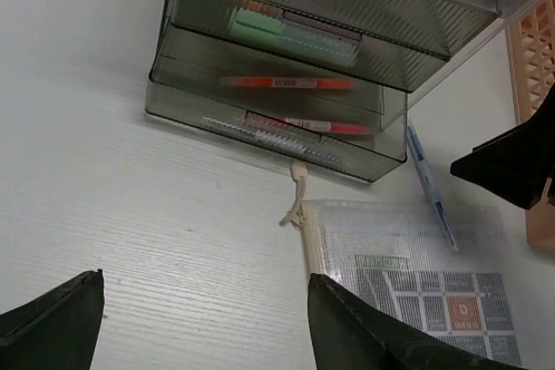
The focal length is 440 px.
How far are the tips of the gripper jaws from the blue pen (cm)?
39.3 centimeters
